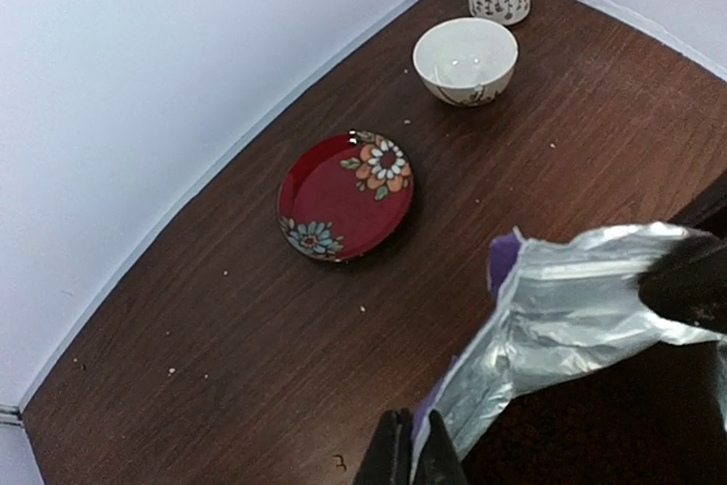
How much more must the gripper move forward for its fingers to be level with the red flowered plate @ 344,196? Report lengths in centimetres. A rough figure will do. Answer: 36 centimetres ahead.
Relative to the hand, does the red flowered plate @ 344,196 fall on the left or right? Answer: Easy: left.
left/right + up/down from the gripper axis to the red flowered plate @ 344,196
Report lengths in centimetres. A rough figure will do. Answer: You'd move 7 centimetres to the left and 8 centimetres down.
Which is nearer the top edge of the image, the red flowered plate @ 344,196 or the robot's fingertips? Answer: The red flowered plate @ 344,196 is nearer the top of the image than the robot's fingertips.
